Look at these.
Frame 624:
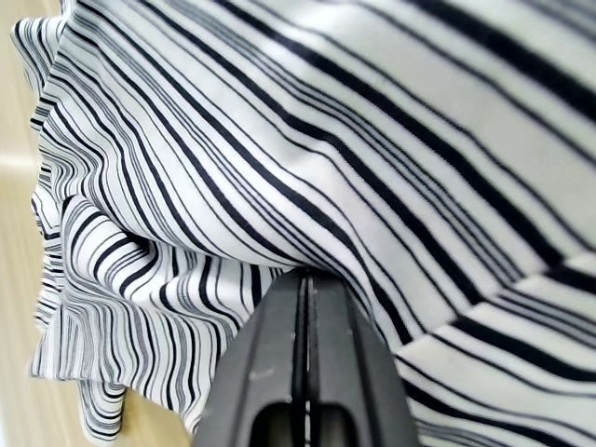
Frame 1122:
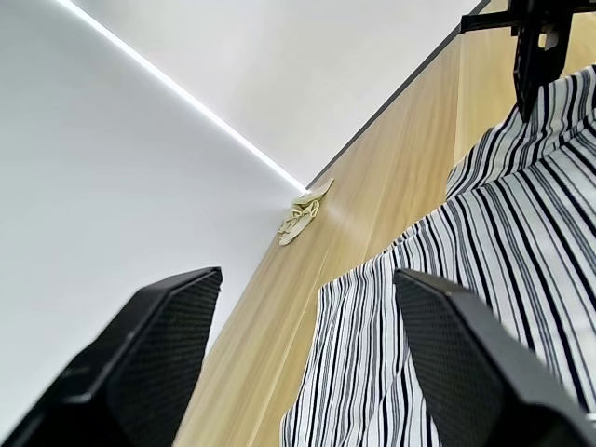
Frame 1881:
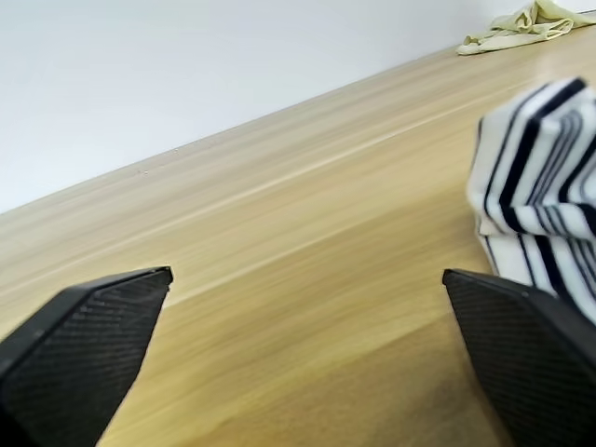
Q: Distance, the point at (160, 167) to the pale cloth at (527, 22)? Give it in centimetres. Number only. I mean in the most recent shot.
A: 66.7
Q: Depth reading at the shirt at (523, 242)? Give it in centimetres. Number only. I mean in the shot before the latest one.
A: 21.2
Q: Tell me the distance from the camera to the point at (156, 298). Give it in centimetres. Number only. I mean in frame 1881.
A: 8.7
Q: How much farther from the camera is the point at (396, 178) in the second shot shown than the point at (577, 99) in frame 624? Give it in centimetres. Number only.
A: 41.4
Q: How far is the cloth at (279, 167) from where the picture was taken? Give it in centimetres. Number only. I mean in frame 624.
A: 8.2
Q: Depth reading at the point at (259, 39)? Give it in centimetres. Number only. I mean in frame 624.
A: 8.2
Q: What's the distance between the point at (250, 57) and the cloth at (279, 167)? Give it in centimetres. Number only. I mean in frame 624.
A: 3.4
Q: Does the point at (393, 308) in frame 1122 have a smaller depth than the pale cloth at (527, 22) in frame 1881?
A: Yes
